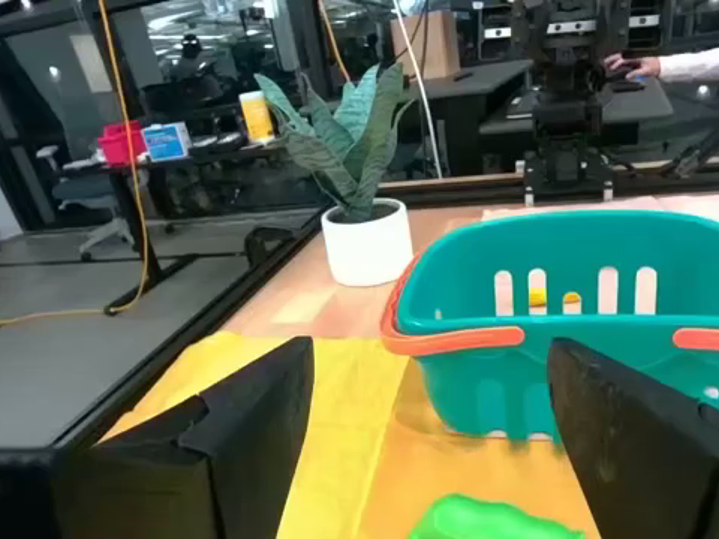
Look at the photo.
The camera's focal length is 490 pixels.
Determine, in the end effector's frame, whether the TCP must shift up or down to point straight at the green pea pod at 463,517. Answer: down
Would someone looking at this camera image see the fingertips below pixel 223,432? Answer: no
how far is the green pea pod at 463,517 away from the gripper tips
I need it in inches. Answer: 5.9 in
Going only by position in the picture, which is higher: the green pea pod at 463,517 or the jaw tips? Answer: the jaw tips
